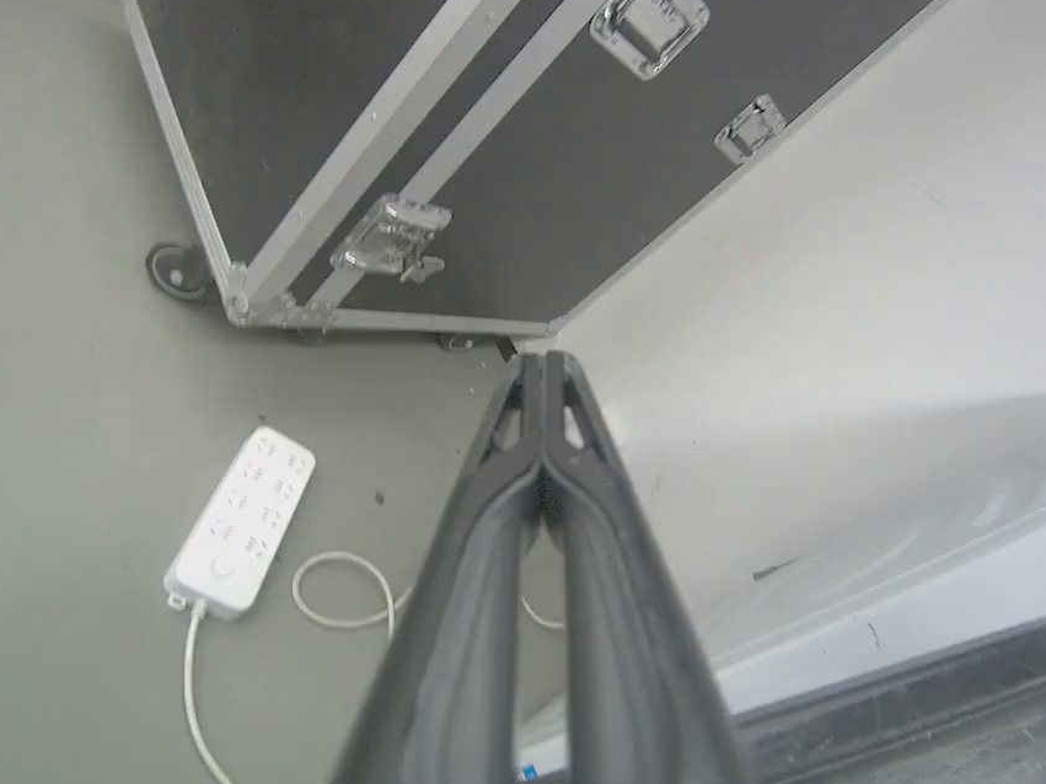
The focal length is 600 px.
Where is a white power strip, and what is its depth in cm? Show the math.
Position in the image: (241, 521)
Edge pixels: (206, 505), (280, 542)
Span in pixels = sqrt((280 - 206)**2 + (542 - 505)**2) = 83 px
True span ~ 10.2 cm
Distance from the camera = focal length * true span / span in pixels = 600 * 10.2 / 83 = 73.7 cm
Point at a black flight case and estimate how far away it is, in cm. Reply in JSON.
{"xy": [567, 154], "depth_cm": 93.3}
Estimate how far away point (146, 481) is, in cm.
72.7
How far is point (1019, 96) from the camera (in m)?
0.954
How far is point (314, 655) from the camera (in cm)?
72.3
